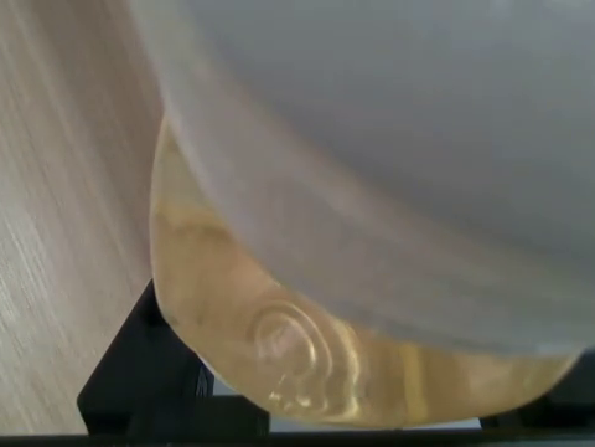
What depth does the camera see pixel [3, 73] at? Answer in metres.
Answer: 0.36 m.
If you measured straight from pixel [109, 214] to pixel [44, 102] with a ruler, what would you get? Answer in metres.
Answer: 0.12 m.
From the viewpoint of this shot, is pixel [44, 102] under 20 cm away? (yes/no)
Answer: No.
